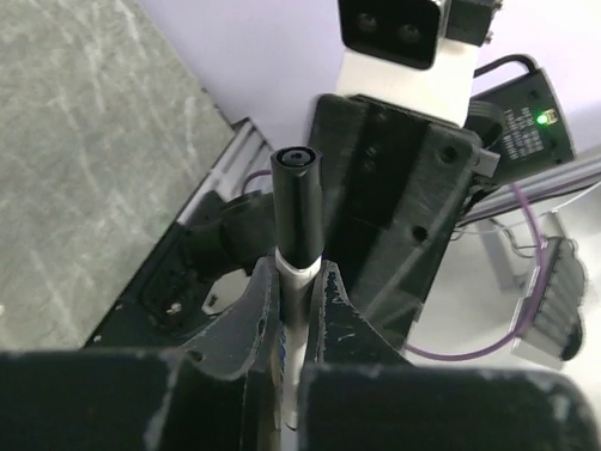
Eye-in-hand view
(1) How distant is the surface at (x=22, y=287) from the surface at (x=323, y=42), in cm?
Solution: 49.0 cm.
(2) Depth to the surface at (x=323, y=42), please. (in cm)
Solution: 66.4 cm.
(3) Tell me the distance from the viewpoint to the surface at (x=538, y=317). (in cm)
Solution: 60.6 cm.
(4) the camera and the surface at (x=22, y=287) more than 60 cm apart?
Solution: Nope.
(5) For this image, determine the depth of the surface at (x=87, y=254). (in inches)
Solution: 17.9 in.
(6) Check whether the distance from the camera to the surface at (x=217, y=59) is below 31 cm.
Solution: Nope.
